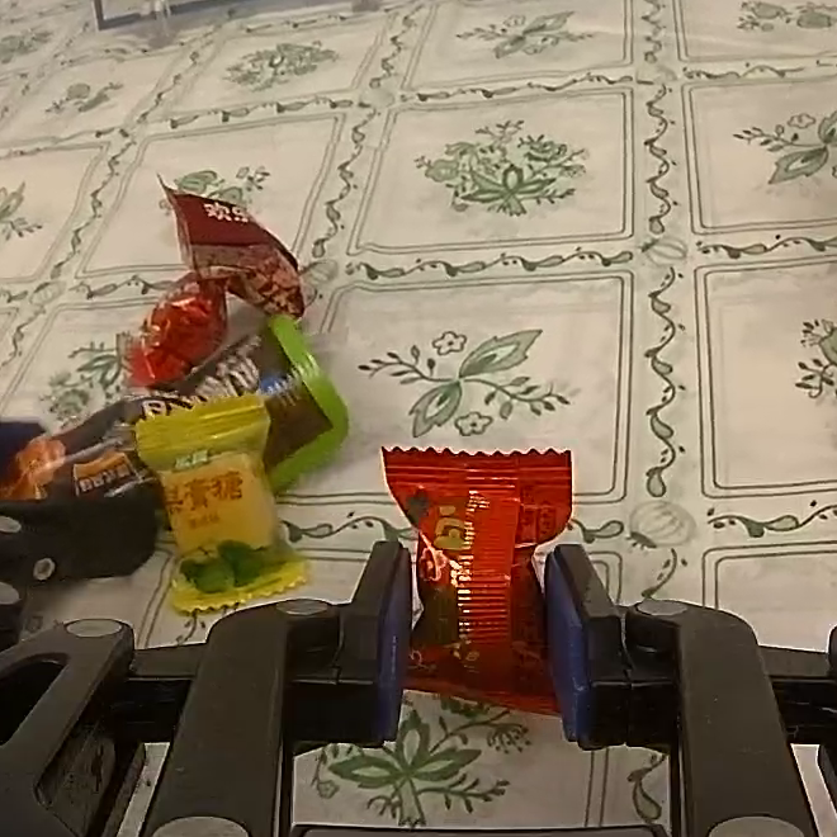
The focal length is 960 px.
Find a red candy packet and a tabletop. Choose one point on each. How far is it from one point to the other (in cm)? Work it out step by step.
Red candy packet: at (474, 561), depth ≈ 13.7 cm
Tabletop: at (836, 174), depth ≈ 25.8 cm
Difference in the image plane ≈ 13.1 cm
Depth difference = 25.8 - 13.7 = 12.1 cm
Straight-line distance = √(difference in the image plane² + depth difference²) = √(13.1² + 12.1²) = 17.8 cm
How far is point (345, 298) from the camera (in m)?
0.261
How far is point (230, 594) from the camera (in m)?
0.196
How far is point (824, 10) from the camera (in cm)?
32.3
